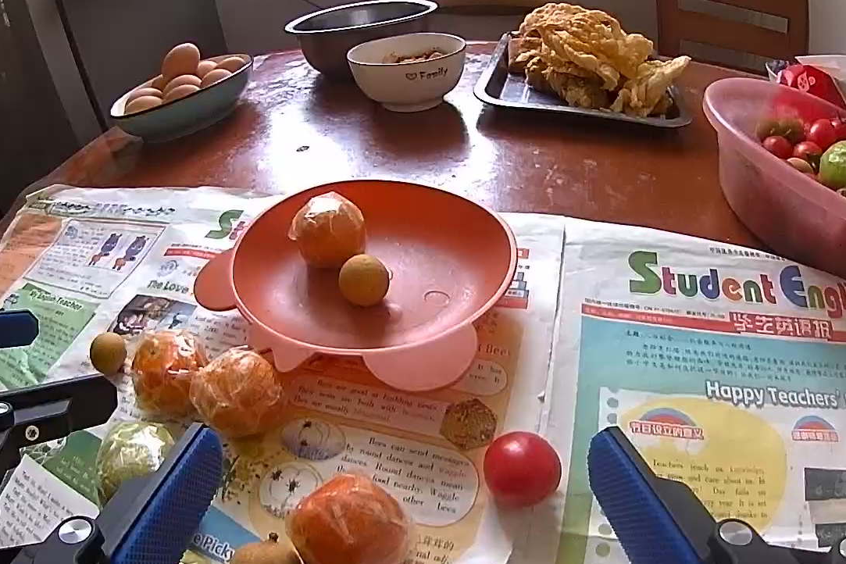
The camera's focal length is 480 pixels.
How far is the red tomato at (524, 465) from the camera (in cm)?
16.8
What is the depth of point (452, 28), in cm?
109.6
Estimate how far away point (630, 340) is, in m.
0.22
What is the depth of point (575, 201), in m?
0.30
